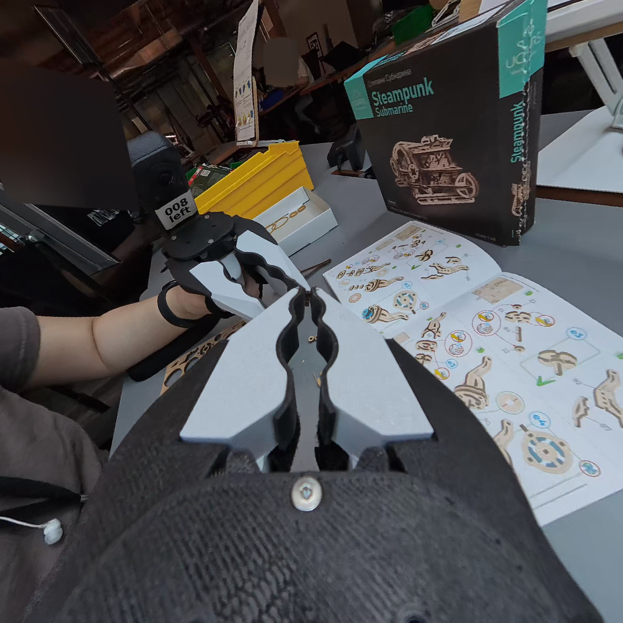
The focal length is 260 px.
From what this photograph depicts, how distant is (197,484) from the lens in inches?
2.04

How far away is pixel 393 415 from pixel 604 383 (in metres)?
0.180

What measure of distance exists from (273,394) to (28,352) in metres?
0.448

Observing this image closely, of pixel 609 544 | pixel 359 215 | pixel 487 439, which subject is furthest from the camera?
pixel 359 215

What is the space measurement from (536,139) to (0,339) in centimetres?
59.5

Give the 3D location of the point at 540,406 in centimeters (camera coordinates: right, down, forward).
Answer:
(14.4, 6.0, 16.4)

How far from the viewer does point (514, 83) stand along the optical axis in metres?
0.168

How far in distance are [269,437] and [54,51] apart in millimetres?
6276

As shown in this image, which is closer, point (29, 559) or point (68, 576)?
point (68, 576)

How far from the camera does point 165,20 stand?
15.114 feet

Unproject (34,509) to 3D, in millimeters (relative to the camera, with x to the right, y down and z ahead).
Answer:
(-270, 193, 255)

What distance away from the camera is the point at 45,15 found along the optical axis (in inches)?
67.09

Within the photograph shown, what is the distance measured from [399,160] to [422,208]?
0.063 meters

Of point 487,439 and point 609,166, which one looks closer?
point 487,439

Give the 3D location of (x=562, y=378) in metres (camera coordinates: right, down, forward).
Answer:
(0.161, 0.043, 0.168)

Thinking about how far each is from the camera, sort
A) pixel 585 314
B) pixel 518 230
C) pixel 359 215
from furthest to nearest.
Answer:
pixel 359 215 > pixel 518 230 > pixel 585 314

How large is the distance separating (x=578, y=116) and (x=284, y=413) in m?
0.526

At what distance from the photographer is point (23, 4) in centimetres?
321.8

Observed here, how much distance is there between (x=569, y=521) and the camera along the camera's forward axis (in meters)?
0.131

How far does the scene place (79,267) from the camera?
770 millimetres

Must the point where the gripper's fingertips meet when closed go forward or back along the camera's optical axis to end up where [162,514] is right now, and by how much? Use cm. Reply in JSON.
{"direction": "back", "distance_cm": 10.6}

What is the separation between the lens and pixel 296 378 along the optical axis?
0.273 metres

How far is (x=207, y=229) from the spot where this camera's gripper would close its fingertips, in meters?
0.165

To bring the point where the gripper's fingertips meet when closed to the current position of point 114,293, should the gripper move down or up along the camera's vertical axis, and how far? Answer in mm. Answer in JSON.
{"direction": "up", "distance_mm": 41}

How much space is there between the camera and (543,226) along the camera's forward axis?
9.94 inches

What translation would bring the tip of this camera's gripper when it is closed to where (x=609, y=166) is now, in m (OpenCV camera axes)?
(0.295, -0.129, 0.104)

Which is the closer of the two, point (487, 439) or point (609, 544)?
point (487, 439)
